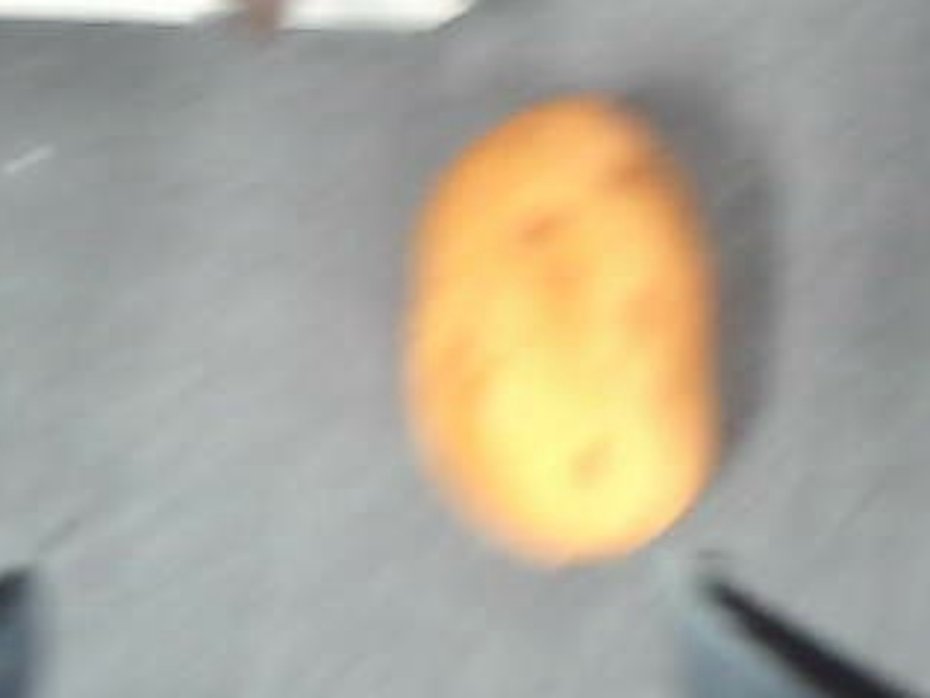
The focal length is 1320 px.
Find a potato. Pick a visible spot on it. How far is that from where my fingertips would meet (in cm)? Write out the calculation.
Where the fingertips would meet: pixel (366, 599), depth ~ 13.4 cm
Potato: pixel (557, 328), depth ~ 26.0 cm
Ahead = object depth - fingertip depth = 26.0 - 13.4 = 12.6 cm
Right of the fingertips ~ 3.7 cm
Down from the fingertips ~ -2.9 cm
Distance = sqrt(ahead**2 + right**2 + down**2) = sqrt(12.6**2 + 3.7**2 + (-2.9)**2) = 13.4 cm
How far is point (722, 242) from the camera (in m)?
0.302
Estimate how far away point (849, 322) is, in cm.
29.0
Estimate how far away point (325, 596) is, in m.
0.316
